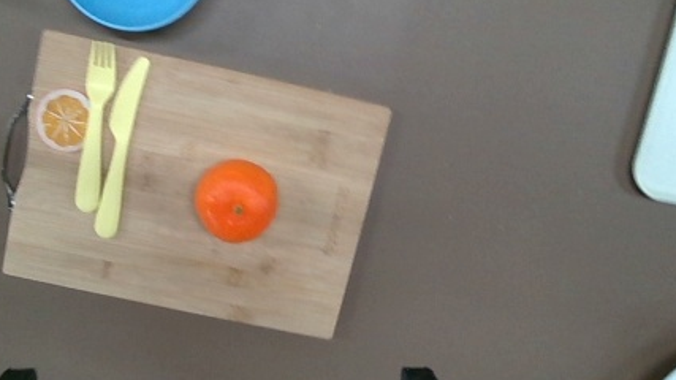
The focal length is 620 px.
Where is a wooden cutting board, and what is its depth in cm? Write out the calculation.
Position in the image: (203, 114)
Edge pixels: (27, 151), (361, 222)
Apparent span = √((361 − 27)² + (222 − 151)²) = 341 px
Actual span ≈ 32.3 cm
Distance from the camera = focal length × actual span / apparent span = 620 × 32.3 / 341 = 58.7 cm
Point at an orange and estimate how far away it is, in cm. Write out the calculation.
Position in the image: (235, 193)
Edge pixels: (206, 229), (265, 170)
Apparent span = √((265 − 206)² + (229 − 170)²) = 83 px
Actual span ≈ 7.2 cm
Distance from the camera = focal length × actual span / apparent span = 620 × 7.2 / 83 = 53.8 cm
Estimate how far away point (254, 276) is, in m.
0.596
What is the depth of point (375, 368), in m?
0.630
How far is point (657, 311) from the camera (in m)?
0.635
